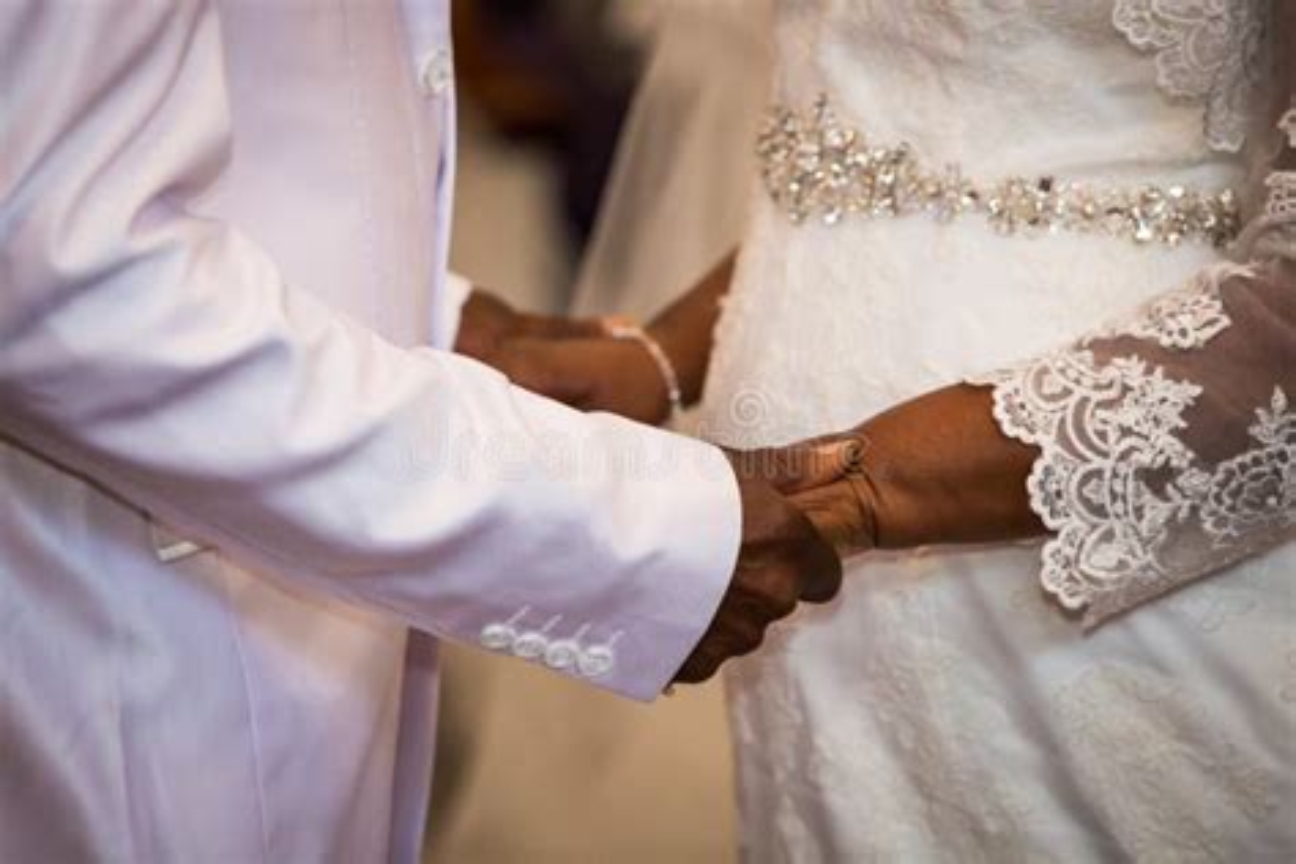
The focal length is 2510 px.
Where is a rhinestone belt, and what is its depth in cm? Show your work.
Pixel: (1010, 206)
Opposite edges: (758, 151), (1234, 228)
Span in the image = √((1234 − 758)² + (228 − 151)²) = 482 px
Real span ≈ 20.1 cm
Distance = focal length × real span / span in the image = 2510 × 20.1 / 482 = 104.7 cm
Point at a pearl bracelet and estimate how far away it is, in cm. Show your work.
Pixel: (654, 354)
Opposite edges: (619, 318), (682, 408)
Span in the image = √((682 − 619)² + (408 − 318)²) = 110 px
Real span ≈ 5.5 cm
Distance = focal length × real span / span in the image = 2510 × 5.5 / 110 = 125.5 cm
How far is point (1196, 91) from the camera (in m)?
0.993
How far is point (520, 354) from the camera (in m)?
1.200
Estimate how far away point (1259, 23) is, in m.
0.982
